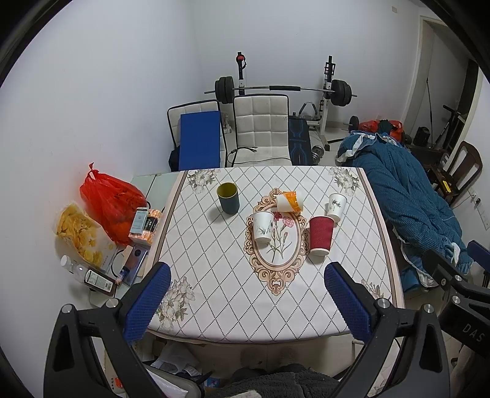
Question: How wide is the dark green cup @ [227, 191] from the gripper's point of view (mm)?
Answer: 65

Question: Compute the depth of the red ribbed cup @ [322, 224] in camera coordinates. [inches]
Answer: 22

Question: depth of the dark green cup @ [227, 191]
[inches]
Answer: 26

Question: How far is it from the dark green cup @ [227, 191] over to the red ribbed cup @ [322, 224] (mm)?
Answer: 341

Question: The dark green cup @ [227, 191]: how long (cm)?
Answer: 12

